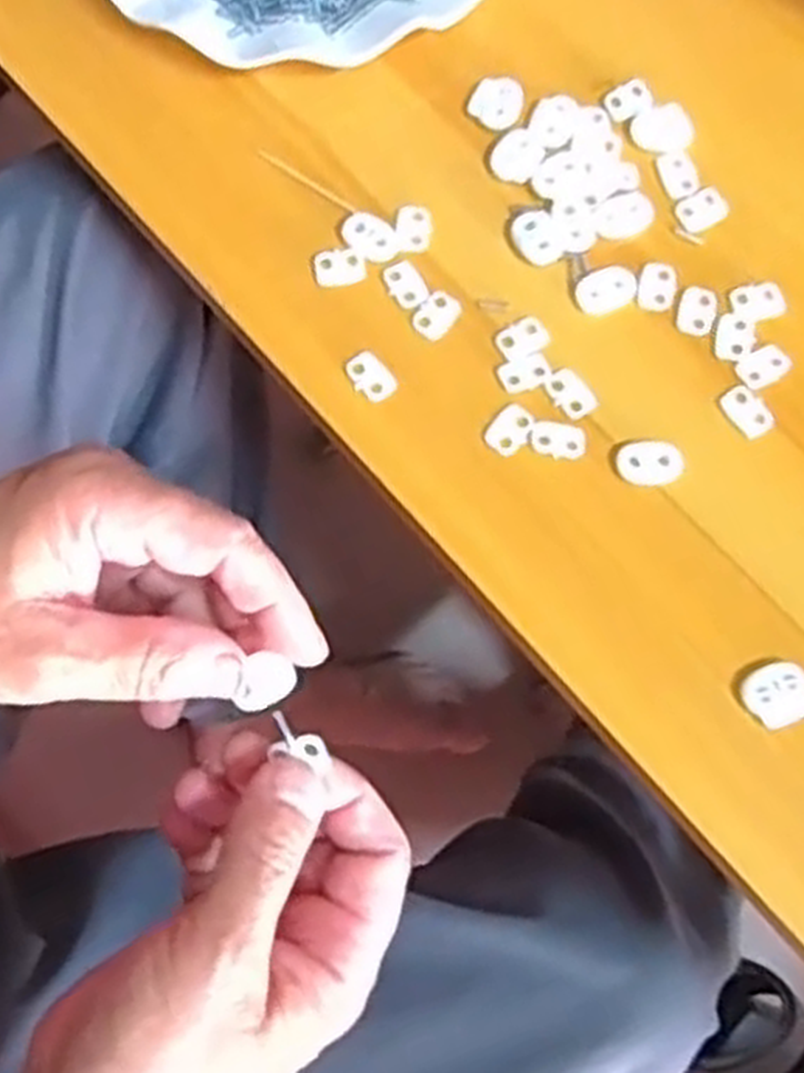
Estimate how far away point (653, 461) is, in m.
0.407
